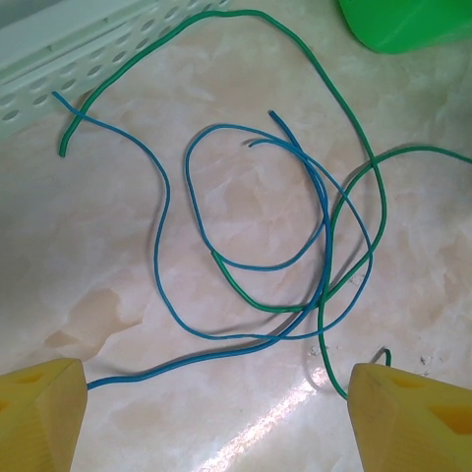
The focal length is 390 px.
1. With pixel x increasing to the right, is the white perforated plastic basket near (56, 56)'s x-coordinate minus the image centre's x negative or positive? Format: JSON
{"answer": "negative"}
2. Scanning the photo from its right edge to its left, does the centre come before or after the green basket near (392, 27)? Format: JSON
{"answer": "after"}
